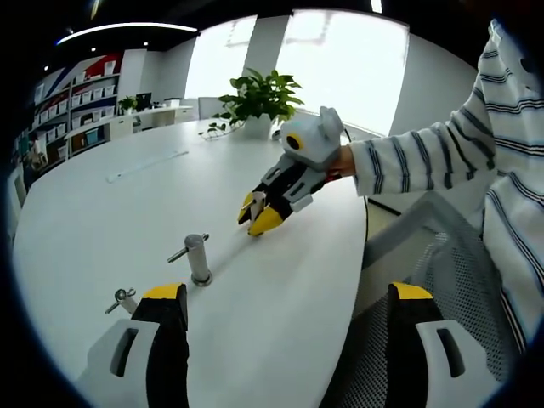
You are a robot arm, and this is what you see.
The additional distance from the camera to the surface at (334,124), beyond the surface at (330,358), is 2.8 in.
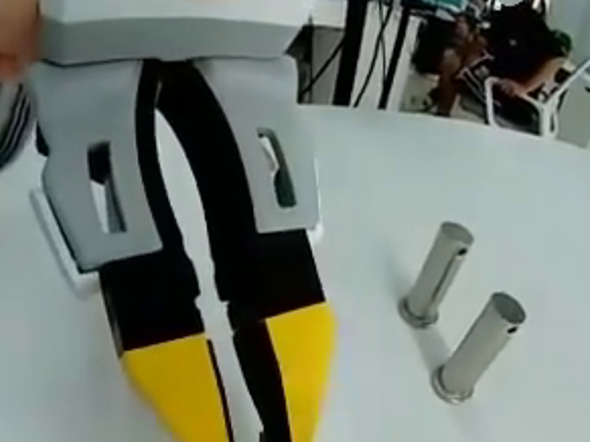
The additional distance from the camera to the surface at (445,23), beyond the surface at (3,361), is 106.4 in.
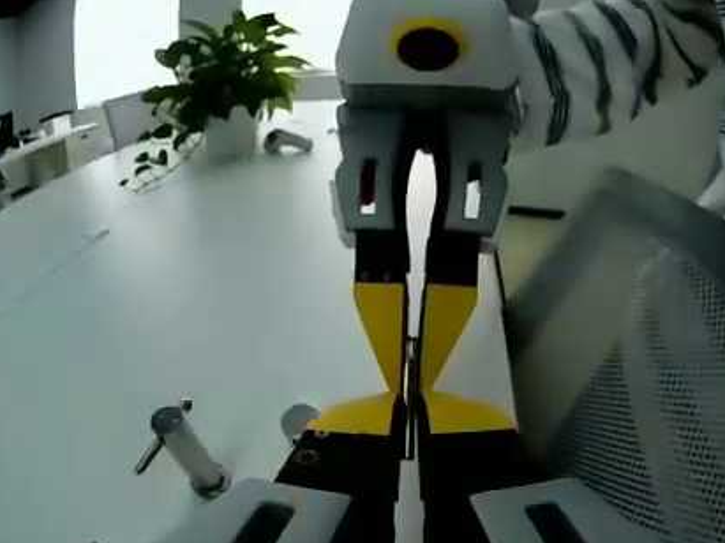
The additional distance from the camera to the surface at (277,27), beyond the surface at (270,286), is 15.3 in.
